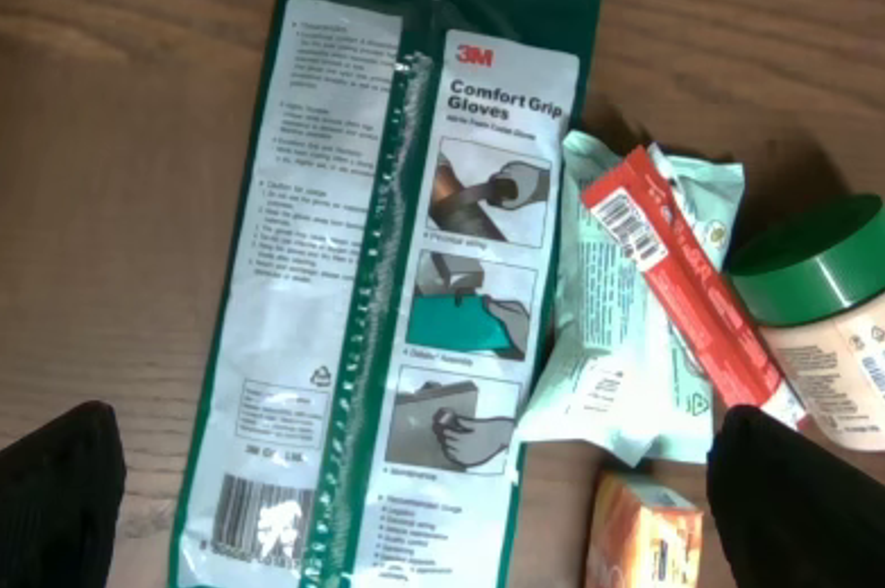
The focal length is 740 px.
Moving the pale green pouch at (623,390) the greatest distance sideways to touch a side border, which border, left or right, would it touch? left
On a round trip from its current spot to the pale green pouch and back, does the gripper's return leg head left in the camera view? yes
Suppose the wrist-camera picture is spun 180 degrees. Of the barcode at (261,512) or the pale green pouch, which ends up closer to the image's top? the barcode
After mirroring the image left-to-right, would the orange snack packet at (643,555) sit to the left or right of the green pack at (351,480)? left
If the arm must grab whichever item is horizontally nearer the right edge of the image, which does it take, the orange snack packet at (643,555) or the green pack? the orange snack packet
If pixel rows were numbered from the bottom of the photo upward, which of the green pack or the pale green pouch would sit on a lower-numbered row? the green pack
